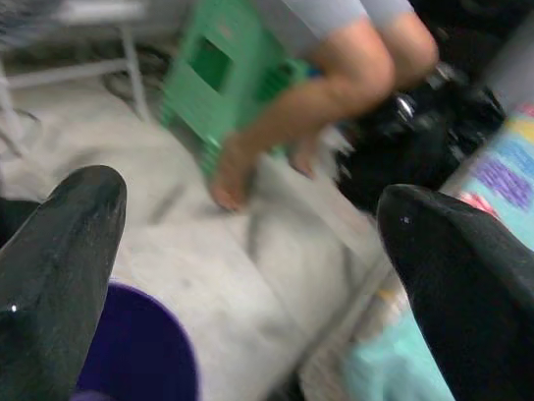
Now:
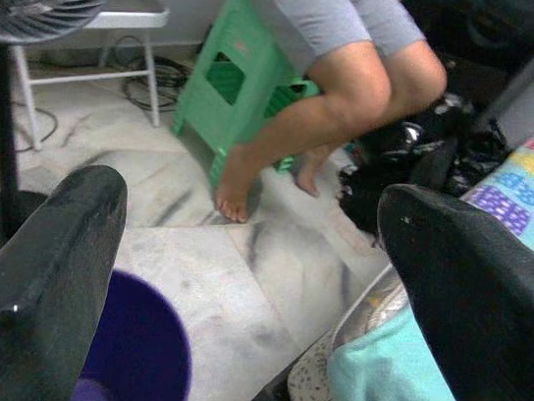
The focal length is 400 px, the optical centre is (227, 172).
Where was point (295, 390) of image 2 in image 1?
[309, 390]
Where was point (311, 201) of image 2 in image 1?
[308, 184]
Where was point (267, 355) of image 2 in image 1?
[274, 346]
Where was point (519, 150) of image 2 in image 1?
[516, 118]
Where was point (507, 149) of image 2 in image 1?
[504, 118]
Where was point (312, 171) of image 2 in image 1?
[307, 153]
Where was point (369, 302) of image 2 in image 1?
[380, 295]
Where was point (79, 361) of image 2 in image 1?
on the gripper
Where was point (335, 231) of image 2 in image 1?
[333, 213]
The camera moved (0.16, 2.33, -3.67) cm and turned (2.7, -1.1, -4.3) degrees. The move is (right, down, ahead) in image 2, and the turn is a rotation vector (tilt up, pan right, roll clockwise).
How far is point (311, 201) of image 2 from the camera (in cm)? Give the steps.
In image 1: (308, 184)
Lens distortion: small
Without the rotation = (308, 184) rotated by (-2.7, 1.1, 4.3) degrees = (314, 209)
Disparity in y = 209 − 201 = 8 px, too small to triangulate
Estimated depth ≈ 135.0 cm
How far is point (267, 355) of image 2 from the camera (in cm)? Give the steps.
In image 1: (274, 346)
Lens distortion: small
Without the rotation = (274, 346) rotated by (-2.7, 1.1, 4.3) degrees = (269, 373)
Disparity in y = 373 − 355 = 18 px
Pixels from centre = 373 − 172 = 201 px
Depth = (focal length × move down − pixels from centre × move ahead) ÷ disparity = (400 × 2.33 − 201 × (-3.67)) ÷ 18 = (932 − (-737.67)) ÷ 18 = 1669.67 ÷ 18 = 92.8 cm
